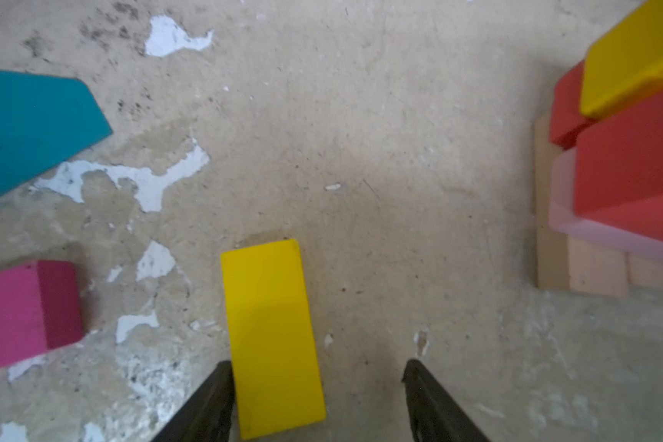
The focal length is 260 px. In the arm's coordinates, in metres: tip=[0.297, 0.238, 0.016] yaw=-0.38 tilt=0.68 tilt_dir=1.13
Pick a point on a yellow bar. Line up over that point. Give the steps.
Yellow bar: pixel (272, 335)
Where the gripper would land: (315, 377)
Gap right in the image ≈ -0.015 m
Gap up in the image ≈ 0.016 m
Image right, in the arm's axes = (cos(yaw), sin(yaw)) = (cos(-0.38), sin(-0.38)) = (0.929, -0.371)
Image up, in the arm's axes = (-sin(yaw), cos(yaw)) = (0.371, 0.929)
Move = gap right × image right + gap up × image up = -0.015 × (0.929, -0.371) + 0.016 × (0.371, 0.929) = (-0.008, 0.020) m
New position = tip + move = (0.297, 0.238) + (-0.008, 0.020) = (0.289, 0.258) m
Length of the move = √((-0.008)² + 0.020²) = 0.022 m
Lined up already (within 0.02 m)? 0.022 ≥ 0.02, so no
